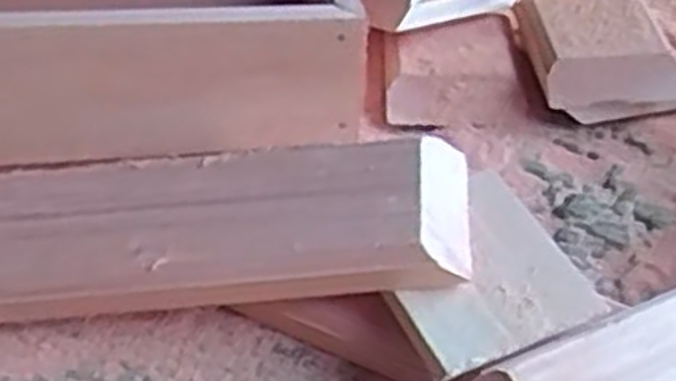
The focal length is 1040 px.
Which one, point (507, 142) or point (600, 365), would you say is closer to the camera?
point (600, 365)

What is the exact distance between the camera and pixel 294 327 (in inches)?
25.58

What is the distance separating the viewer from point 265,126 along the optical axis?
2.526 ft

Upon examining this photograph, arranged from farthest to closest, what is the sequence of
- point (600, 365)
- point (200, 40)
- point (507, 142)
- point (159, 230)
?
point (507, 142), point (200, 40), point (159, 230), point (600, 365)

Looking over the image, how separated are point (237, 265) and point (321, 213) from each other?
0.058 meters

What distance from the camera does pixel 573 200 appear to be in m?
0.761

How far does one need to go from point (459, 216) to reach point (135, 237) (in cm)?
19.3

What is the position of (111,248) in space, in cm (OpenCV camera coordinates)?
(-13.2, 3.4, 63.2)

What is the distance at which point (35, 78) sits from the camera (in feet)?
2.379

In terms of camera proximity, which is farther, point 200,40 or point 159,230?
point 200,40

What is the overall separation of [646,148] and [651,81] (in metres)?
0.052

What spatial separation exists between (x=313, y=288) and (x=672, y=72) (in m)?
0.361

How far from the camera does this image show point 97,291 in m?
0.626

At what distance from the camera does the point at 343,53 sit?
73.0 cm

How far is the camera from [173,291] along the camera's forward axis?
0.618 m

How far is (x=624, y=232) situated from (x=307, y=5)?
277 mm

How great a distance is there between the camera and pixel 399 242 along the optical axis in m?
0.597

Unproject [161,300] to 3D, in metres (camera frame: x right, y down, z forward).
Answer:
(-0.102, 0.064, 0.623)

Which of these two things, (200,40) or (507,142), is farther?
(507,142)

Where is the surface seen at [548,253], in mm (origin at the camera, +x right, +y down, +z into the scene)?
(130, 39, 638)

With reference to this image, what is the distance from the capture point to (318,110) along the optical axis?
0.765m

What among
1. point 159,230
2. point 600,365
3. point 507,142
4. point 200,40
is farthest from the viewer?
point 507,142

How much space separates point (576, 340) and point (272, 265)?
179 mm
